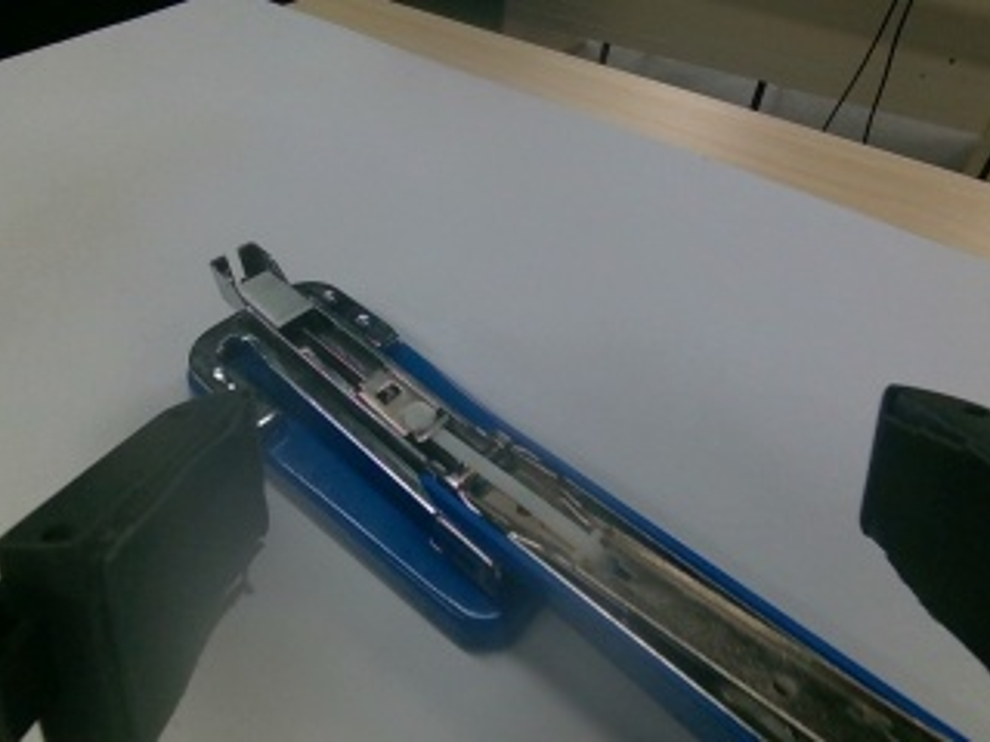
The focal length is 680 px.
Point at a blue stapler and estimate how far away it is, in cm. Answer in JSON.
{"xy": [493, 533], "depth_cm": 14.5}
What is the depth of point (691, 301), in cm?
23.8
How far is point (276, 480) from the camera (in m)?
0.188
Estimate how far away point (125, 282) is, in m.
0.254
